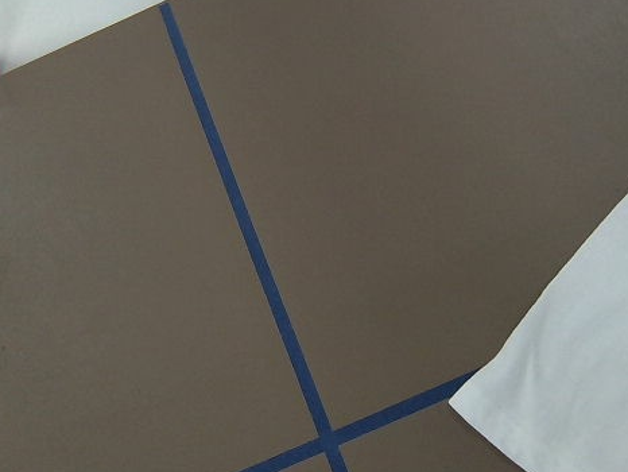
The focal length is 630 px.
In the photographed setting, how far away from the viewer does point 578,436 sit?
398 millimetres

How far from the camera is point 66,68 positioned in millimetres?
561

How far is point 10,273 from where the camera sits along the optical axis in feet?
1.674

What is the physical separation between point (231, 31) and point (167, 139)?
11.0 cm

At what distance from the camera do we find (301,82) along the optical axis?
1.691 feet

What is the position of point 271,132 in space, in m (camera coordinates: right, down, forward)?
(-0.034, -0.083, 0.506)

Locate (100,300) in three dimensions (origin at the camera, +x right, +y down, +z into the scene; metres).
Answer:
(-0.165, 0.049, 0.489)

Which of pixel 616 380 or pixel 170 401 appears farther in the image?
pixel 170 401

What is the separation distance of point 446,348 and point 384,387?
51mm

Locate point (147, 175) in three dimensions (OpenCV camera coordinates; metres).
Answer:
(-0.135, -0.049, 0.515)

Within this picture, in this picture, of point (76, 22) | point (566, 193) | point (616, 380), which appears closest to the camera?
point (616, 380)

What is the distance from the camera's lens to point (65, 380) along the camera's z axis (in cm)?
47.4

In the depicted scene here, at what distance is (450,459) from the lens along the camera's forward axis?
1.344 ft

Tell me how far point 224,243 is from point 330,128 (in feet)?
0.404

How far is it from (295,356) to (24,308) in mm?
221

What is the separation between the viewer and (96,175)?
1.716ft

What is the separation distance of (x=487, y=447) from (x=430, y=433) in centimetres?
3.8

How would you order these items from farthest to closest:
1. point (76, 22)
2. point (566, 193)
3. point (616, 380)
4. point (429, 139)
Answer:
1. point (76, 22)
2. point (429, 139)
3. point (566, 193)
4. point (616, 380)

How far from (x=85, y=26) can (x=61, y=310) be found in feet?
1.157

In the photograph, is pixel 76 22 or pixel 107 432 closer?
pixel 107 432

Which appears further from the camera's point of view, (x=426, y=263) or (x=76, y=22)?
(x=76, y=22)

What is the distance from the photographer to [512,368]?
1.371ft

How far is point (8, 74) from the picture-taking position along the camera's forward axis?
0.571 metres
